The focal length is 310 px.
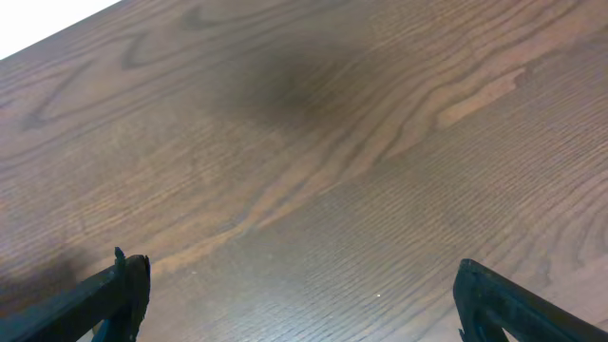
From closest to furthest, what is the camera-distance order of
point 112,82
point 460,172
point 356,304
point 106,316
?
point 106,316 < point 356,304 < point 460,172 < point 112,82

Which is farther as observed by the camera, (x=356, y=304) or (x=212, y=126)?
(x=212, y=126)

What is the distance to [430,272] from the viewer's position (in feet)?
0.99

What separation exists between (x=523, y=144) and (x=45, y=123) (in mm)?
546

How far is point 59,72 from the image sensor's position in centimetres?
38.2

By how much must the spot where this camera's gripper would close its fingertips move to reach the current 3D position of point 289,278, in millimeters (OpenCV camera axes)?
(-12, 75, 214)

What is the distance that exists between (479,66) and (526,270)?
22.0 cm

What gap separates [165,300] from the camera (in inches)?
12.31

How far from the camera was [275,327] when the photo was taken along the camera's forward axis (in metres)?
0.30

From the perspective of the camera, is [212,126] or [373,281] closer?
[373,281]

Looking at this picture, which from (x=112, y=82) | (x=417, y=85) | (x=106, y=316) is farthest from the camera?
(x=112, y=82)

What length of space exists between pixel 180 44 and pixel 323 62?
179 mm

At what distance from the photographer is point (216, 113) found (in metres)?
0.35

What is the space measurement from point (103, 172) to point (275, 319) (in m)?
0.25

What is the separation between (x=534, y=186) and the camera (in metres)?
0.31

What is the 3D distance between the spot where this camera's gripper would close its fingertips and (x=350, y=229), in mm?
227

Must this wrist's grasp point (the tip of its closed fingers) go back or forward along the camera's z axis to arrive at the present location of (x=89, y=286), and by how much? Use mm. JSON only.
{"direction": "back", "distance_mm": 18}

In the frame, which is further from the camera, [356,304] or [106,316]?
[356,304]

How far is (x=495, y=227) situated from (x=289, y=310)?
0.725ft

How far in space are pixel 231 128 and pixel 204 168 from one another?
0.05m

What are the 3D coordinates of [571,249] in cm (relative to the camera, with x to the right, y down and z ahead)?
(26.2, 7.7, 29.6)

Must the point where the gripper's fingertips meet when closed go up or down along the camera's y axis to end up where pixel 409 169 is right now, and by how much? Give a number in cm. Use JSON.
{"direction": "up", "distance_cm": 3.5}

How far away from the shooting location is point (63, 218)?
34.0cm

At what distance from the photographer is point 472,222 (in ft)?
1.01

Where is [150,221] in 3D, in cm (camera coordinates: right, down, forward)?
(-16.3, 5.7, 33.2)

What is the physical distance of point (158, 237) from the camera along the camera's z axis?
0.33m

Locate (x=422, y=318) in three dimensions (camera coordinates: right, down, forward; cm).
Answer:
(11.6, 14.2, 29.2)
